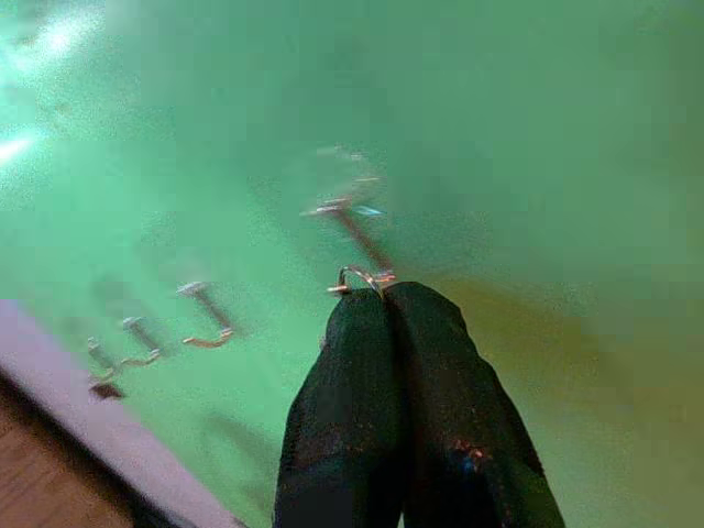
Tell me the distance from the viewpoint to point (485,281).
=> 9.9 cm
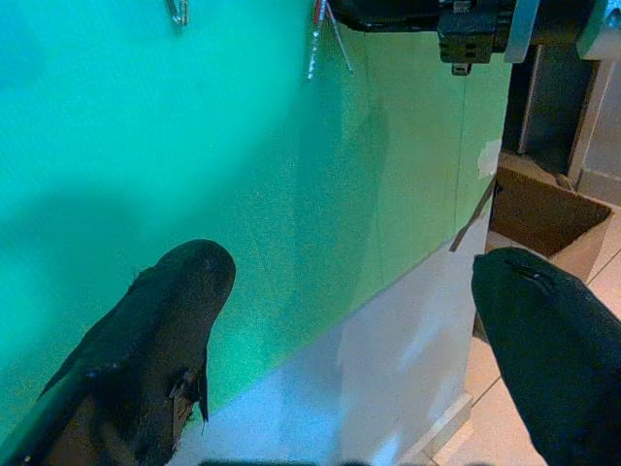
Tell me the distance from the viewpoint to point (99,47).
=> 17.4 cm
